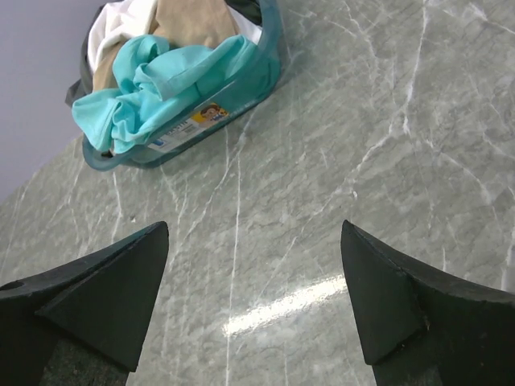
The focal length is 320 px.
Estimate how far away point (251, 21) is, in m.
0.416
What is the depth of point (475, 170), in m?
0.295
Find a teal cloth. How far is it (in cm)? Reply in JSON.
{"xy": [162, 80], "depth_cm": 34.6}
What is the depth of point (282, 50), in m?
0.463
